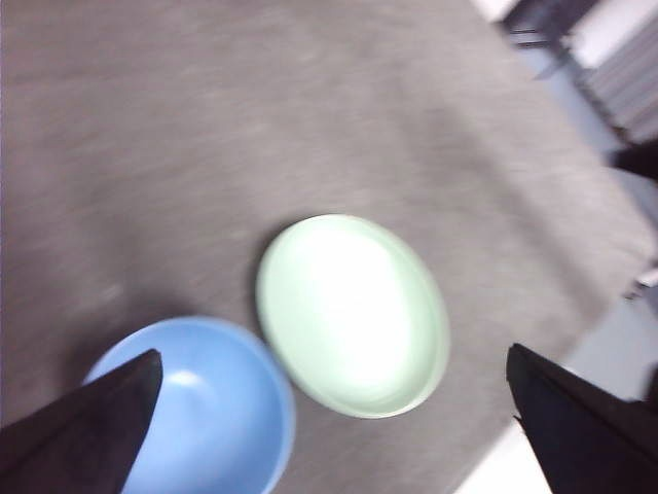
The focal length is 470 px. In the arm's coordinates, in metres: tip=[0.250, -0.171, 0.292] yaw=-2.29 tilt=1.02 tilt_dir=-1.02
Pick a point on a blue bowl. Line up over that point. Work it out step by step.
Blue bowl: at (220, 434)
Spot straight below the gripper: (170, 486)
Gap right in the picture ≈ 0.029 m
Gap up in the picture ≈ 0.036 m
Picture right, in the arm's axes = (cos(yaw), sin(yaw)) = (cos(-2.29), sin(-2.29)) = (-0.659, -0.752)
Picture up, in the arm's axes = (-sin(yaw), cos(yaw)) = (0.752, -0.659)
Move = gap right × picture right + gap up × picture up = 0.029 × (-0.659, -0.752) + 0.036 × (0.752, -0.659) = (0.008, -0.046) m
Target = tip + move = (0.250, -0.171) + (0.008, -0.046) = (0.258, -0.217) m
Length of the move = √(0.008² + (-0.046)²) = 0.047 m
Lined up to begin with (within 0.02 m)? 0.047 ≥ 0.02, so no
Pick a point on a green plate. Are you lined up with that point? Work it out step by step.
Green plate: at (353, 313)
Spot straight below the gripper: (170, 486)
Gap right in the picture ≈ 0.143 m
Gap up in the picture ≈ 0.158 m
Picture right, in the arm's axes = (cos(yaw), sin(yaw)) = (cos(-2.29), sin(-2.29)) = (-0.659, -0.752)
Picture up, in the arm's axes = (-sin(yaw), cos(yaw)) = (0.752, -0.659)
Move = gap right × picture right + gap up × picture up = 0.143 × (-0.659, -0.752) + 0.158 × (0.752, -0.659) = (0.025, -0.212) m
Target = tip + move = (0.250, -0.171) + (0.025, -0.212) = (0.275, -0.383) m
Length of the move = √(0.025² + (-0.212)²) = 0.213 m
Lined up (within 0.02 m)? 0.213 ≥ 0.02, so no
